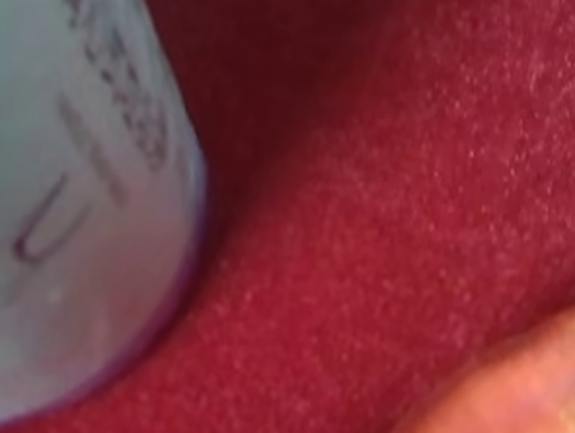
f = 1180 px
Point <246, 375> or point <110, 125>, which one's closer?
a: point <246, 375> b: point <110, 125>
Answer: b: point <110, 125>
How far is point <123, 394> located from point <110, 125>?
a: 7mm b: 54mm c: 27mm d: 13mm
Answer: b: 54mm
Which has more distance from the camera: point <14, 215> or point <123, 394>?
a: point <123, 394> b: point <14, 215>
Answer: a: point <123, 394>
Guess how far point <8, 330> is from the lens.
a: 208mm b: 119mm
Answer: b: 119mm
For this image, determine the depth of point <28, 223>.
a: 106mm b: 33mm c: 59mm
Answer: a: 106mm
